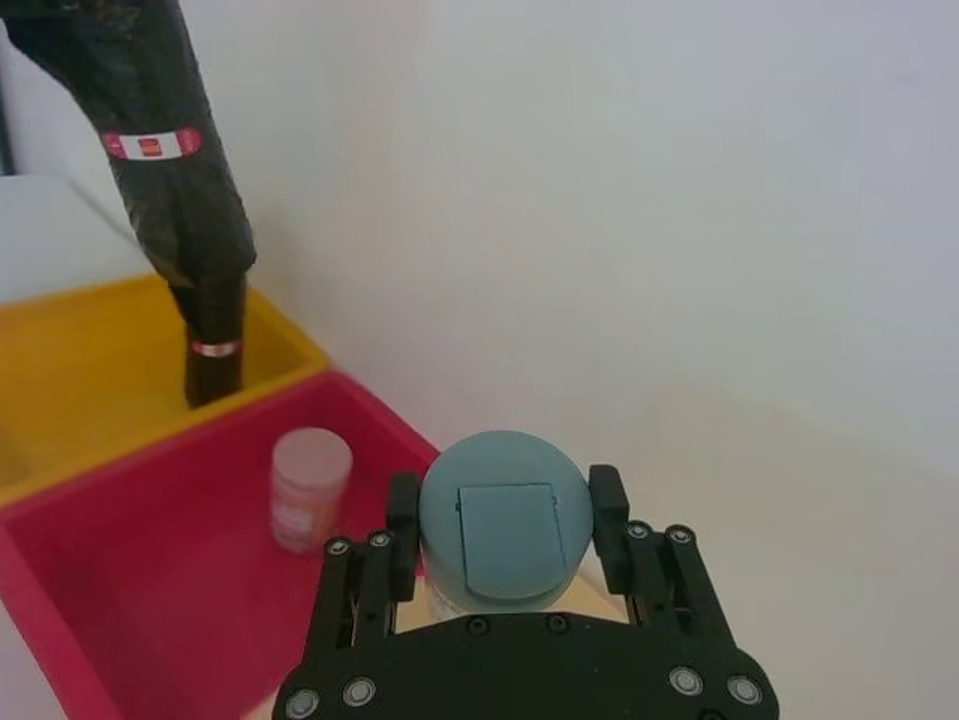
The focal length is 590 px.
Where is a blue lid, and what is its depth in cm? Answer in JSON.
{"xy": [507, 518], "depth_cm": 16.0}
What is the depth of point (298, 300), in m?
0.484
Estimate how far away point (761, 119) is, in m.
0.235
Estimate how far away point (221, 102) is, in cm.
46.2
